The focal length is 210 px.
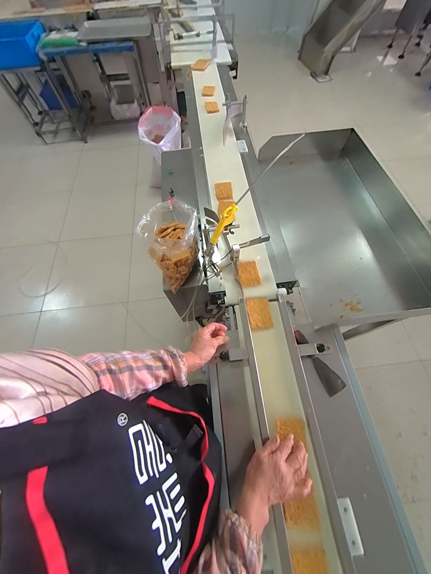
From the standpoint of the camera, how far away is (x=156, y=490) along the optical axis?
240 mm

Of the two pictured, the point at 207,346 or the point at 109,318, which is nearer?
the point at 207,346

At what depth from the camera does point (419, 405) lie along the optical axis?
1.267 m

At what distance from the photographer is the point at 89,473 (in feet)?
0.672

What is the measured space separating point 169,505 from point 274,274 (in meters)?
0.607

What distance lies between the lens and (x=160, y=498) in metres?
0.238

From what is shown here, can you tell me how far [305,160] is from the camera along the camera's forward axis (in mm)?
1005

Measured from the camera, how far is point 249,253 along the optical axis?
0.750 m

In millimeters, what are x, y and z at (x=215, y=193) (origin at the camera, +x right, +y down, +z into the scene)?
(1, -382, 869)

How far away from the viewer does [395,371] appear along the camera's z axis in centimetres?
138.3

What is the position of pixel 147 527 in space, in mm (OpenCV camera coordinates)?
(-68, 240, 212)

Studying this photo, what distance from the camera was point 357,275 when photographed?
715 mm

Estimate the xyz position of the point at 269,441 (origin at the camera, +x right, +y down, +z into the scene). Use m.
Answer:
(0.121, 0.346, 0.477)

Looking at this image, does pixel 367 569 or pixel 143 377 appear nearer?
pixel 143 377

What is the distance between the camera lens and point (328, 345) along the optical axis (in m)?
0.610

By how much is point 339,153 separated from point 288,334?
0.910 metres

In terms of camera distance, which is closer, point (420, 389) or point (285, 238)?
point (285, 238)

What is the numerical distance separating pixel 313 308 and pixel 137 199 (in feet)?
7.406

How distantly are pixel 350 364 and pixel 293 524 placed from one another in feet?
1.224

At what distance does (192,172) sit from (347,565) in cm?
133.0

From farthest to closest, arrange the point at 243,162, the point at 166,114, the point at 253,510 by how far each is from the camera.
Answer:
the point at 166,114 → the point at 243,162 → the point at 253,510

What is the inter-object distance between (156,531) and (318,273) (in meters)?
0.726

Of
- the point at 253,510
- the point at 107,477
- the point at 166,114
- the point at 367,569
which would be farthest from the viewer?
the point at 166,114
